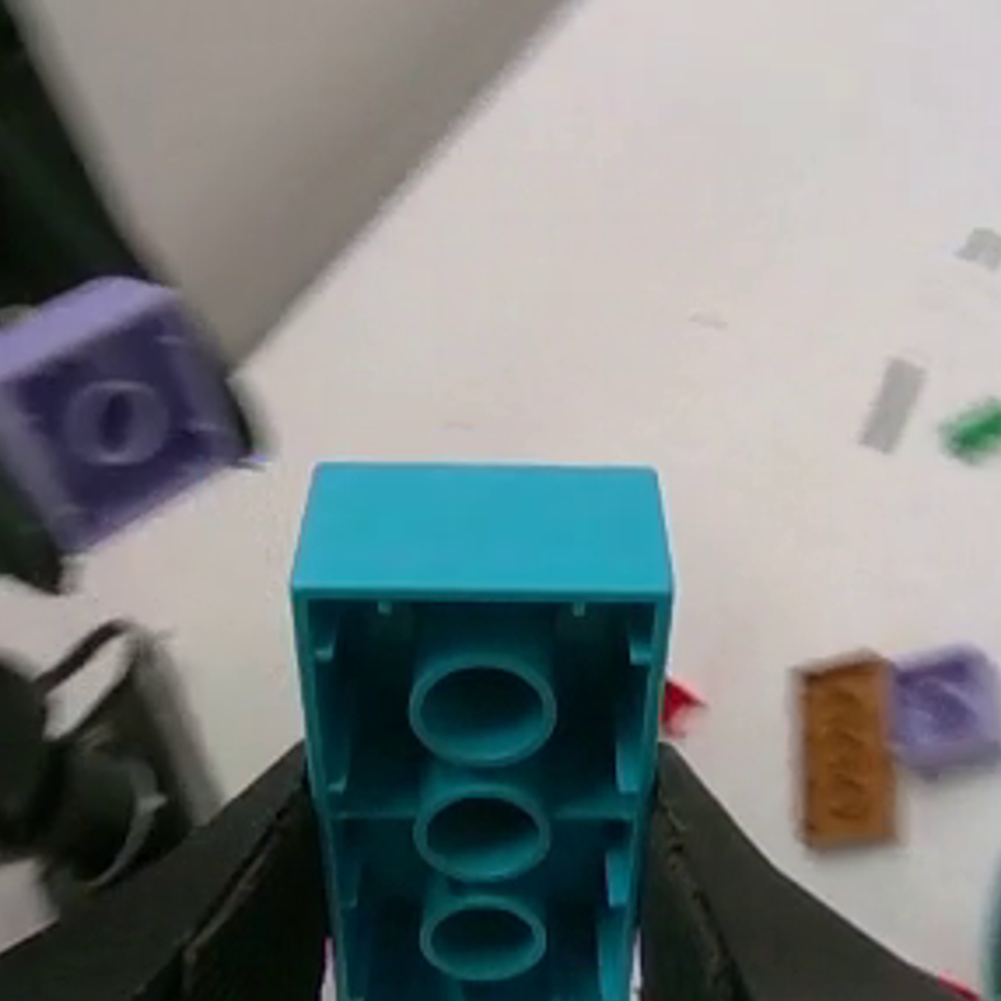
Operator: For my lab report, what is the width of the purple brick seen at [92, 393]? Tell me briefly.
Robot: Something like 1.4in.
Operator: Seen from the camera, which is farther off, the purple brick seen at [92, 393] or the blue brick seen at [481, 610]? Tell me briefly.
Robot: The purple brick is farther.
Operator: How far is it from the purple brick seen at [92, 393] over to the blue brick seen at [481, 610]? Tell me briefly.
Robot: It comes to 4.4in.
